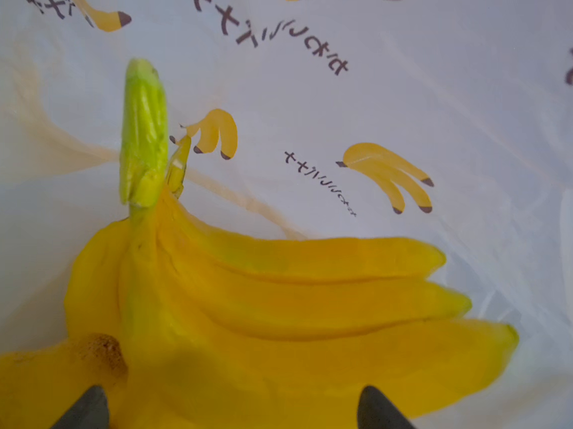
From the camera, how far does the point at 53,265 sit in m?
0.21

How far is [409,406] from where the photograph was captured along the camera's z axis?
214 millimetres

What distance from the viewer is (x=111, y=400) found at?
0.14 m

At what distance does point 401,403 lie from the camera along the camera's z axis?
20.9 centimetres
